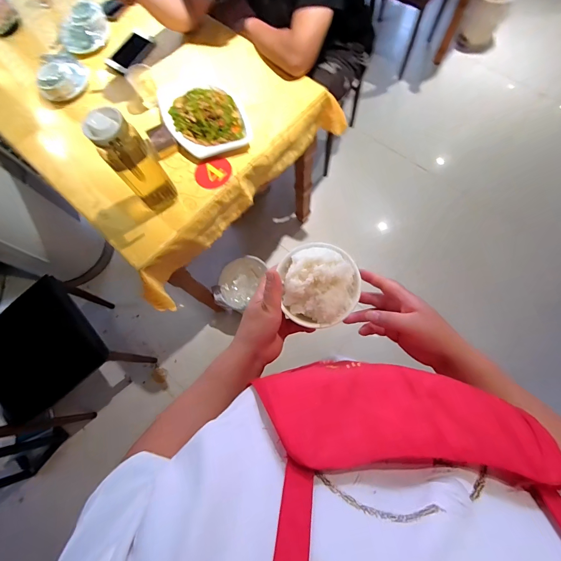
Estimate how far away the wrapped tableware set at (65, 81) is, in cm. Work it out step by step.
Opposite edges: (36, 78), (88, 78)
Actual size ≈ 14.8 cm
Apparent size = 88 − 36 = 52 px
Focal length ≈ 310 px
Depth = focal length × actual size / apparent size = 310 × 14.8 / 52 = 88.2 cm
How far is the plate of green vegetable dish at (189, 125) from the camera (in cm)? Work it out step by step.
Opposite edges: (162, 121), (247, 121)
Actual size ≈ 22.2 cm
Apparent size = 247 − 162 = 85 px
Depth = focal length × actual size / apparent size = 310 × 22.2 / 85 = 81.0 cm
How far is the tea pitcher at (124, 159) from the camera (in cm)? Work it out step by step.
Opposite edges: (89, 112), (172, 202)
Actual size ≈ 26.2 cm
Apparent size = √((172 − 89)² + (202 − 112)²) = 122 px
Depth = focal length × actual size / apparent size = 310 × 26.2 / 122 = 66.6 cm
